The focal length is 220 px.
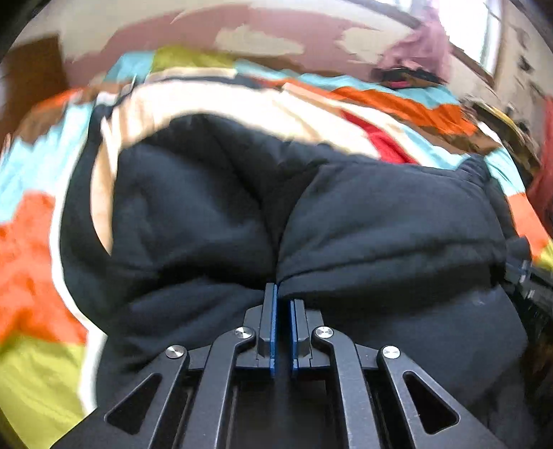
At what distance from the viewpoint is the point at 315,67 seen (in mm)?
793

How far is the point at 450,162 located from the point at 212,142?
47.9cm

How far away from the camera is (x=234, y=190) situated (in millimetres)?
154

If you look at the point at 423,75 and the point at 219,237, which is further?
the point at 423,75

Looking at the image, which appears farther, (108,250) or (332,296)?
(108,250)

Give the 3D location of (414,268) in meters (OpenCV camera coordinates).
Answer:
(0.078, 0.024, 0.104)

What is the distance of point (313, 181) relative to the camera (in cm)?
14.7

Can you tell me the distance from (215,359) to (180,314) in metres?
0.05

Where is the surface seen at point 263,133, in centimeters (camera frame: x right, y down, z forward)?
(-1.1, -7.6, 17.3)

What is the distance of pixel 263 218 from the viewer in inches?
5.78

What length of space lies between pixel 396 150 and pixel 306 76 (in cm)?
48.1

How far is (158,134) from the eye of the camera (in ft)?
0.51

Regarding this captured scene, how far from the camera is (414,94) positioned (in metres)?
0.65

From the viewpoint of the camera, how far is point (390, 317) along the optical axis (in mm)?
102

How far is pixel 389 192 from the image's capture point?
0.434 ft

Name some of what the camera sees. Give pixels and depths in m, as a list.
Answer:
- black padded jacket (385, 225): 0.117 m

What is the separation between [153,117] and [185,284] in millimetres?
242

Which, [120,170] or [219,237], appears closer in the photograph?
[219,237]
